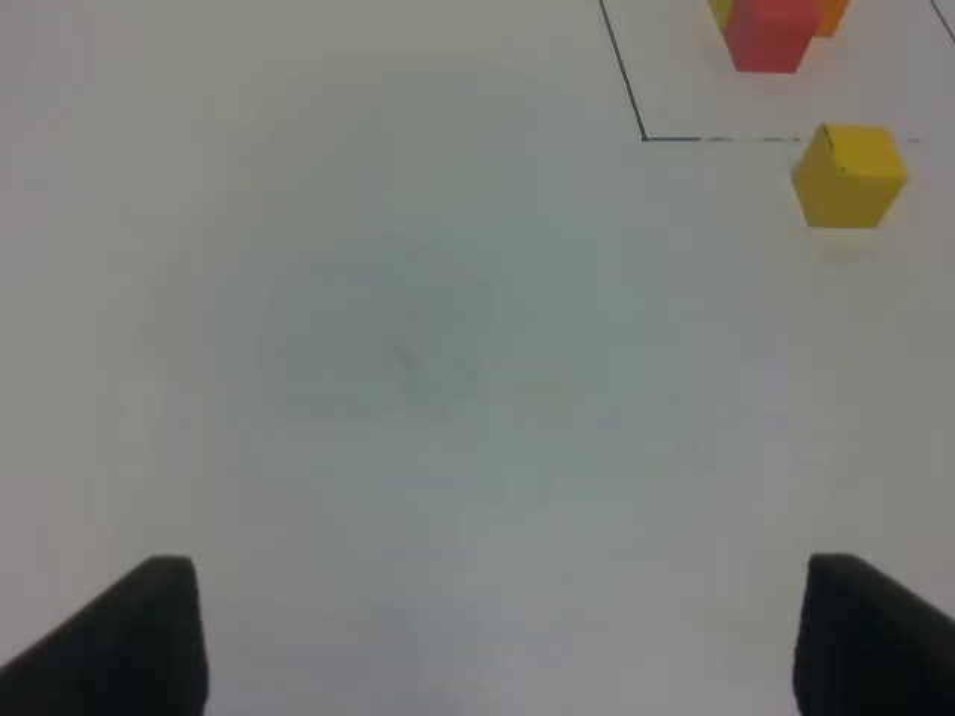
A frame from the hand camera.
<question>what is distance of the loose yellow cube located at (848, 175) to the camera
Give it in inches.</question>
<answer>Roughly 18 in.</answer>
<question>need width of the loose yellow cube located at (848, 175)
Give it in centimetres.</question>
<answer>Roughly 6 cm.</answer>
